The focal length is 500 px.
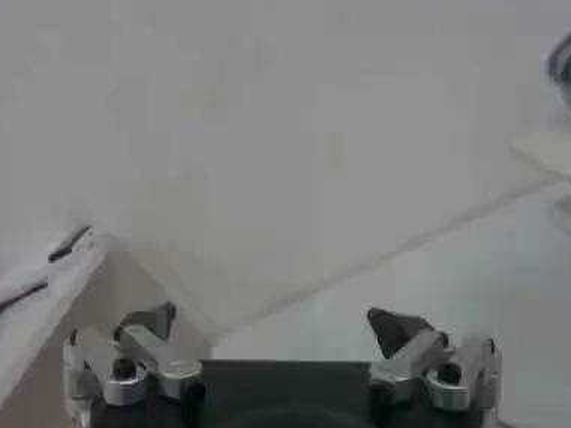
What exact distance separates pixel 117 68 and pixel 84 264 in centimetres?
24.8

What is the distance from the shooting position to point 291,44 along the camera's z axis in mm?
596

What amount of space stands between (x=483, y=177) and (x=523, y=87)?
0.120 metres

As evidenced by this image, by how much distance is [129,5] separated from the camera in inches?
22.64

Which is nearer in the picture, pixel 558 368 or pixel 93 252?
pixel 558 368

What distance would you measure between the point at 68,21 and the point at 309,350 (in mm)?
497

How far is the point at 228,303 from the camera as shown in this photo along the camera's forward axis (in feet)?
2.350

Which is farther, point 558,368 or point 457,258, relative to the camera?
point 457,258

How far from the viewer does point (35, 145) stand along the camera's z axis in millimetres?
632

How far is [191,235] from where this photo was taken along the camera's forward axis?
2.231 feet

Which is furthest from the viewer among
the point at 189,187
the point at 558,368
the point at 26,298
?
the point at 189,187

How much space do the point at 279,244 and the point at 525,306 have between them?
12.20 inches

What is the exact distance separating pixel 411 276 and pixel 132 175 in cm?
38.2

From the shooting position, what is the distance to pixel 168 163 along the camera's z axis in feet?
2.114

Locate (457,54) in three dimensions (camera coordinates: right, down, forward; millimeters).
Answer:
(207, -193, 604)

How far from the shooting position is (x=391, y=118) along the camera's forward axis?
24.81 inches

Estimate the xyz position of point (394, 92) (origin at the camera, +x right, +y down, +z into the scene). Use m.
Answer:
(0.134, -0.152, 0.619)

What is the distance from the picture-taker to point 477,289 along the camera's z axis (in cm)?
54.8

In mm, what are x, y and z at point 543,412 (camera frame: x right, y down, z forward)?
(193, 149, 393)

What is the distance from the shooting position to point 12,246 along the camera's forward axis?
26.69 inches

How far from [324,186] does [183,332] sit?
30.1 centimetres

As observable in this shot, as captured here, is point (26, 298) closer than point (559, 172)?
No

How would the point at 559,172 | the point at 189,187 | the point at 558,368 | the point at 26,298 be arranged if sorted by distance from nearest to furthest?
the point at 559,172
the point at 558,368
the point at 26,298
the point at 189,187
